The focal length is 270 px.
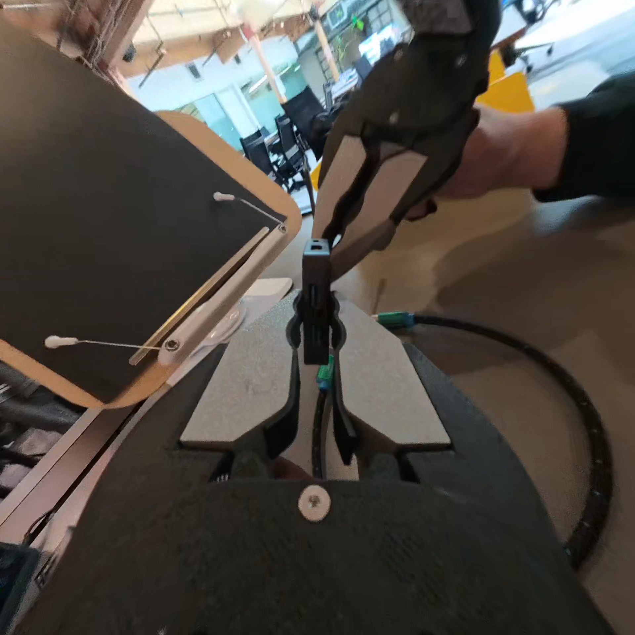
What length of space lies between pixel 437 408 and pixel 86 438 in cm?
52.6

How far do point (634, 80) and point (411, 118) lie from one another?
0.197 meters

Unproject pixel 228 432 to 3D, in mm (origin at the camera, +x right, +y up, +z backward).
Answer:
(-22, -29, -66)

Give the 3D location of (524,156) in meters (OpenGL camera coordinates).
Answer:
(0.171, 0.133, -0.221)

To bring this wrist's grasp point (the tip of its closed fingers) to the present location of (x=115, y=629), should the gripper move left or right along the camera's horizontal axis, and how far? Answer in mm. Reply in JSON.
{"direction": "left", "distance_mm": 28}

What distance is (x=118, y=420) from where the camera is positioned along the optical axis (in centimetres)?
39.0

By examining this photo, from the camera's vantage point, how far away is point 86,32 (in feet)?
13.327

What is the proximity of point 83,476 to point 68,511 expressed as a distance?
4.9 centimetres

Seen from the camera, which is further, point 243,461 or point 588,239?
point 588,239

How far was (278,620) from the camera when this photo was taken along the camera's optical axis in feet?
0.124

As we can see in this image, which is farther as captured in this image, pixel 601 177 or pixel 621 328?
pixel 601 177

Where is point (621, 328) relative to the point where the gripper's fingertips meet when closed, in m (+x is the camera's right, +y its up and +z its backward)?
(0.186, -0.021, -0.010)

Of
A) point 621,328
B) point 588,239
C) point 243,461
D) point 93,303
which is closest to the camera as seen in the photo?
point 243,461

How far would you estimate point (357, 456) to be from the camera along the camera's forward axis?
0.076 metres

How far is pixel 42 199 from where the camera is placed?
0.259m

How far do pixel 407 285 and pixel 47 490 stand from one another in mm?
530

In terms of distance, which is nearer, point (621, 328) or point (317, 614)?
point (317, 614)

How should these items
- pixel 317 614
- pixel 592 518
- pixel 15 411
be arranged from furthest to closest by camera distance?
pixel 15 411
pixel 592 518
pixel 317 614

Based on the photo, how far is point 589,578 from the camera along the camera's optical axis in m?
0.107

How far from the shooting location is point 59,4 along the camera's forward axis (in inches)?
140.36

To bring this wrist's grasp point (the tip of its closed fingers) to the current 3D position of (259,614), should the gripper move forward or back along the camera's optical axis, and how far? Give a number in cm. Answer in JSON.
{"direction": "back", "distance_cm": 11.5}

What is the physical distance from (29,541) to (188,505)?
0.442 meters

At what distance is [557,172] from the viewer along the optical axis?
0.748 feet

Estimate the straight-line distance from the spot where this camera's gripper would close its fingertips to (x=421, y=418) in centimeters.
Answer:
9.7

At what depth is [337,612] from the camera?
0.038m

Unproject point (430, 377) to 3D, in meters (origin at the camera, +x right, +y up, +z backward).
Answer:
(0.035, -0.018, -0.082)

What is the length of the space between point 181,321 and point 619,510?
317 millimetres
